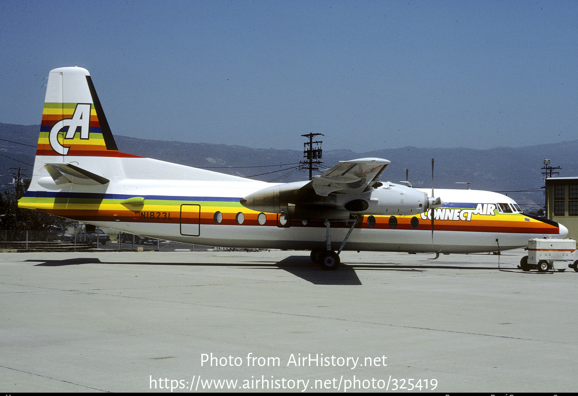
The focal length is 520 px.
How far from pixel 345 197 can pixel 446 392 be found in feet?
47.4

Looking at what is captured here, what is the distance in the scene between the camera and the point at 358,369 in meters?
5.70

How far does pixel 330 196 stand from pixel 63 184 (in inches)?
403

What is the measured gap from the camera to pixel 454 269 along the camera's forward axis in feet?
71.9

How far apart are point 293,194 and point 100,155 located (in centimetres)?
802

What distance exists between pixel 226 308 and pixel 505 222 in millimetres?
15226

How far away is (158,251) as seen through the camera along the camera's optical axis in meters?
37.0

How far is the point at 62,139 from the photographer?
20.8 meters

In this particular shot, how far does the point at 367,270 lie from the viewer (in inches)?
812

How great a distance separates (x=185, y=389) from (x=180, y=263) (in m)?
18.4

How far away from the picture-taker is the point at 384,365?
5.86m

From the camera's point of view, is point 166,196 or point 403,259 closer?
point 166,196

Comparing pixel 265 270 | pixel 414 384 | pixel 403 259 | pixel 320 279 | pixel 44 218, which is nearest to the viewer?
pixel 414 384

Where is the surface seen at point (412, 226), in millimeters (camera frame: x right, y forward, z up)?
(5015, 21024, -1158)

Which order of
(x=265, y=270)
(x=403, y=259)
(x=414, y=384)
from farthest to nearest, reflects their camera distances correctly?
(x=403, y=259) > (x=265, y=270) > (x=414, y=384)

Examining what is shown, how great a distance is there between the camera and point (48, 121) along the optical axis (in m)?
20.7

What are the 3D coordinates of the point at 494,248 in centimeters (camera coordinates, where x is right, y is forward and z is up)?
(856, 2161, -209)

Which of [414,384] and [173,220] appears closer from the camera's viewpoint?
[414,384]

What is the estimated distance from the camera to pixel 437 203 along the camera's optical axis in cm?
1958

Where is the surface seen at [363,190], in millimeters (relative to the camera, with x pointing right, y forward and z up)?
(2698, 18774, 278)

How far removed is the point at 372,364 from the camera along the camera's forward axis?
5915 mm

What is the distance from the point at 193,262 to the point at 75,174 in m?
6.63

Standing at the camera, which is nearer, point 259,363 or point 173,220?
point 259,363
